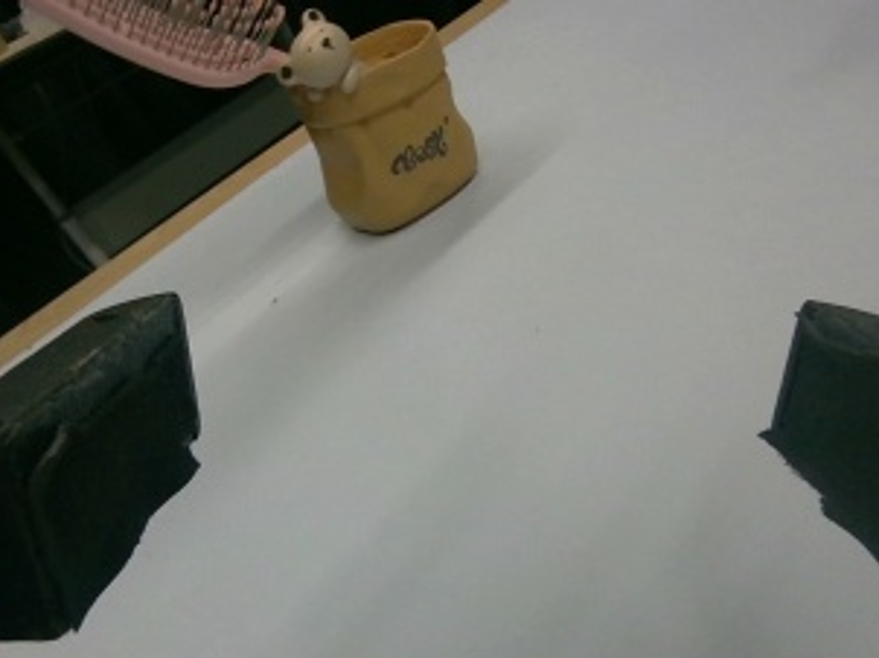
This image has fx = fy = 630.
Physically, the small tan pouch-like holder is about 4.1 in in length.
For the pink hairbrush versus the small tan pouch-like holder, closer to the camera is the pink hairbrush.
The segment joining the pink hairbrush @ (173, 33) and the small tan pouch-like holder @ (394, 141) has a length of 4.0 in.
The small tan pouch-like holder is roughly 2.9 in across.
